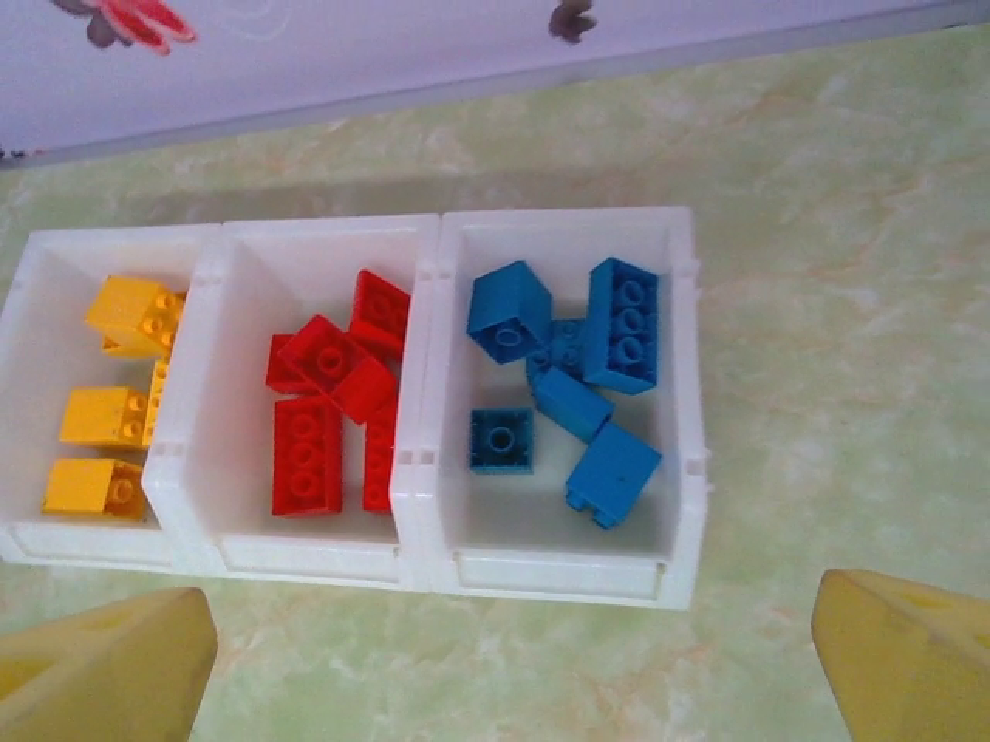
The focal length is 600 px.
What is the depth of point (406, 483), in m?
0.26
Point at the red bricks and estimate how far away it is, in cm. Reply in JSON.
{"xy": [307, 449], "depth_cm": 33.2}
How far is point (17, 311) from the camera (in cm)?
32.6
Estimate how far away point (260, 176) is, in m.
0.43
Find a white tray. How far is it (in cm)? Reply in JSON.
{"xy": [418, 464], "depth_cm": 26.1}
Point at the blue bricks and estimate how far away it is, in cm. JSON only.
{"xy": [622, 322], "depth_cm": 30.4}
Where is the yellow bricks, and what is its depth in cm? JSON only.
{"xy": [99, 418], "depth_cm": 34.5}
